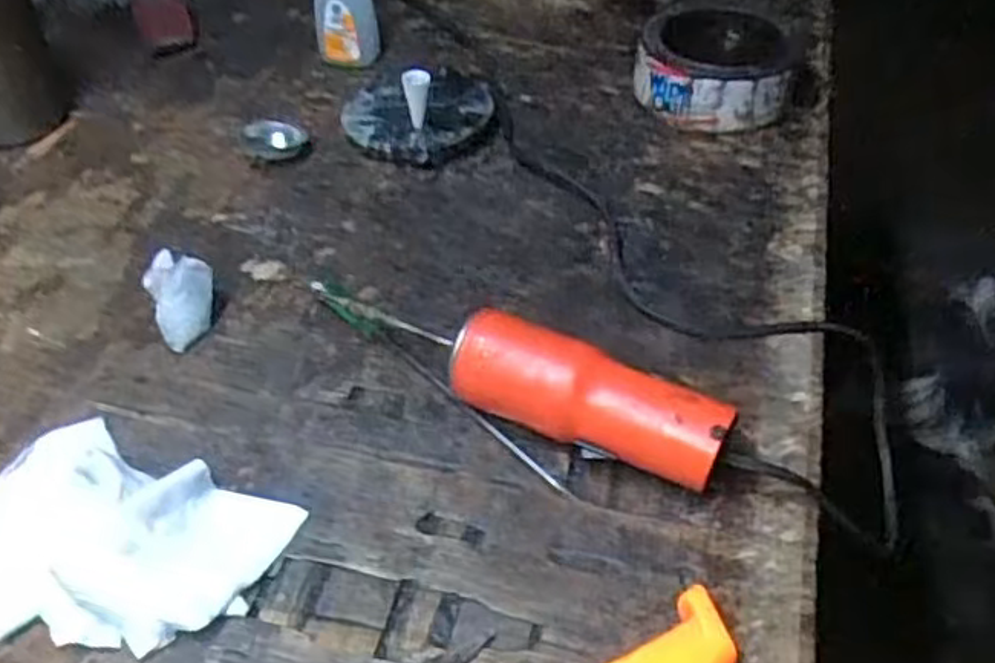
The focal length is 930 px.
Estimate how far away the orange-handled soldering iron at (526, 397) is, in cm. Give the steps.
Edge pixels: (312, 288), (721, 454)
Real span parallel to the image plane ~ 20.8 cm
Span in pixels = sqrt((721 - 312)**2 + (454 - 288)**2) = 441 px
Distance = focal length * real span / span in pixels = 930 * 20.8 / 441 = 43.9 cm
